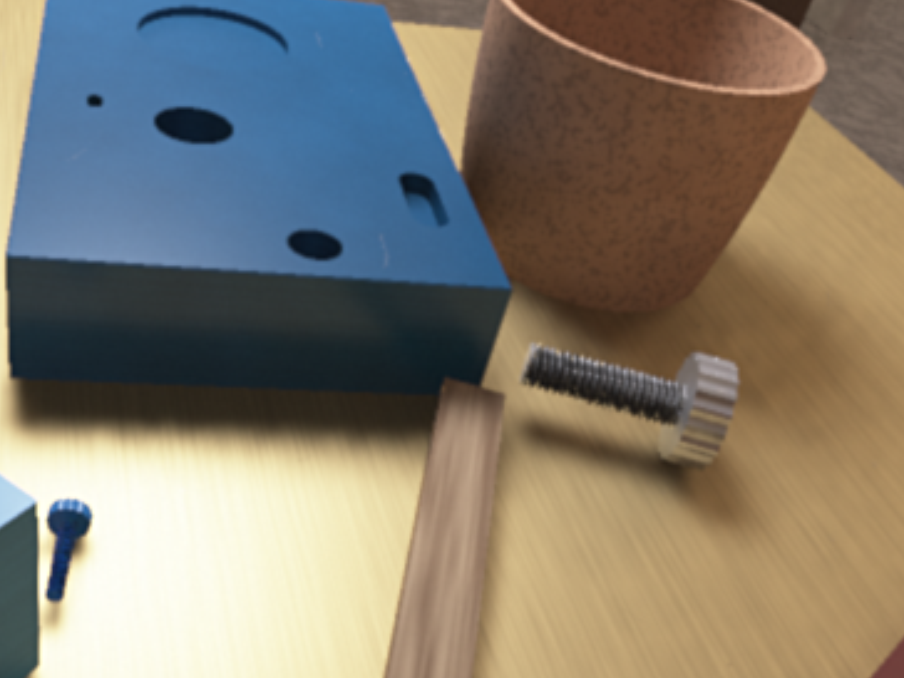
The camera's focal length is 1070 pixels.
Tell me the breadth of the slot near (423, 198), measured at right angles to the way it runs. 0.01 metres
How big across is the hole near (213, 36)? 0.05 metres
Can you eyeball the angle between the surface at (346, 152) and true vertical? 90°
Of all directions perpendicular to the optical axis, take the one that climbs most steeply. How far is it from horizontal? 55°
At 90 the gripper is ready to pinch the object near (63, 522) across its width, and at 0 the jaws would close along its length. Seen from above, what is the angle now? 87°
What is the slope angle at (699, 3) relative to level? 89°
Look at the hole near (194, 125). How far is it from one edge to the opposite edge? 0.02 metres
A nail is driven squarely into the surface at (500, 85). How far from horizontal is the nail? 3°
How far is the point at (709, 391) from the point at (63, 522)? 0.15 metres
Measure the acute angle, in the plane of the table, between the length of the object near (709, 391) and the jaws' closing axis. 13°
